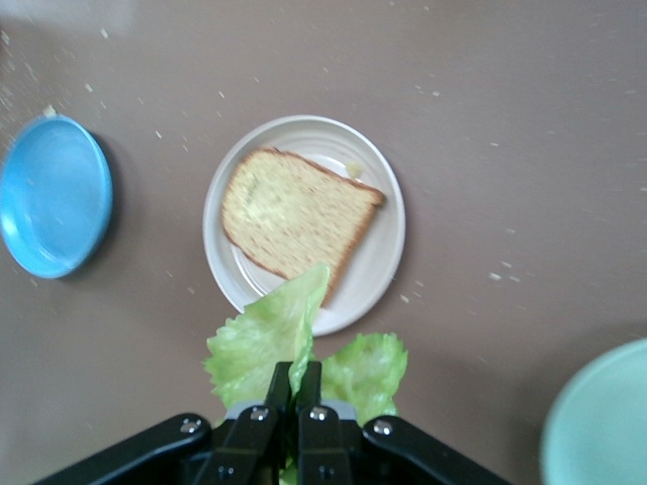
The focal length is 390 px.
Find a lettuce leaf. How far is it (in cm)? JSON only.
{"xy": [270, 332], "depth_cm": 17.2}
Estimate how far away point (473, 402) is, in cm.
31.7
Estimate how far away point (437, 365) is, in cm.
33.0
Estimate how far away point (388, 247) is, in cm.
33.3
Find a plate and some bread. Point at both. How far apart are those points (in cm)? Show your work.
Plate: at (57, 184), depth ≈ 50.8 cm
Bread: at (295, 216), depth ≈ 35.8 cm
Difference in the image plane ≈ 32.9 cm
Depth difference = 50.8 − 35.8 = 15.0 cm
Distance = √(difference in the image plane² + depth difference²) = √(32.9² + 15.0²) = 36.2 cm
